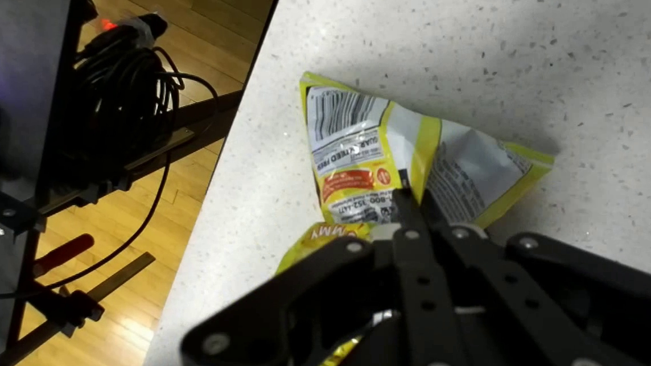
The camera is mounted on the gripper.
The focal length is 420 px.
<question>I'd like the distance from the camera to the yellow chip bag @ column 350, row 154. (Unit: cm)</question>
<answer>About 18.6 centimetres.</answer>
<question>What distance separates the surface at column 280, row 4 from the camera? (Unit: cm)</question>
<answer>I'd say 21.3 centimetres.</answer>
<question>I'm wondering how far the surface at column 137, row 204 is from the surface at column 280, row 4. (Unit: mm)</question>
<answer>roughly 1322 millimetres</answer>
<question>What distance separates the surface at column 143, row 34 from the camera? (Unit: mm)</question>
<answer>Close to 464 millimetres.</answer>
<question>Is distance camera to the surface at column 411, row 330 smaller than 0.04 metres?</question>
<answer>No</answer>
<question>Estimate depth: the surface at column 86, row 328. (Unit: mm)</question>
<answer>That's 1656 millimetres.</answer>
